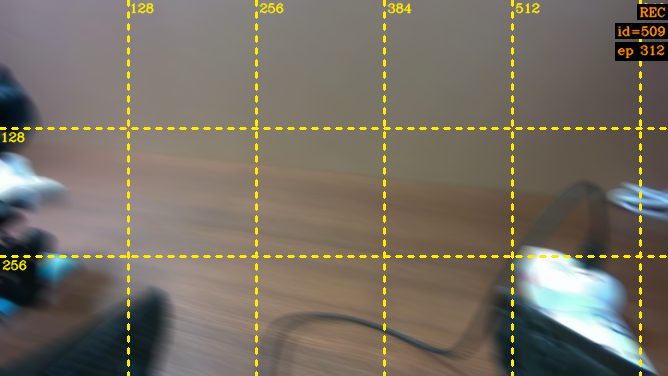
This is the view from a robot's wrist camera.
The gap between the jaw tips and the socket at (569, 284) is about 29.5 cm.
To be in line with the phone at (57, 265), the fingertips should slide 31.5 cm to the left.
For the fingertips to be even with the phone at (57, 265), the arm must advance 23.8 cm.
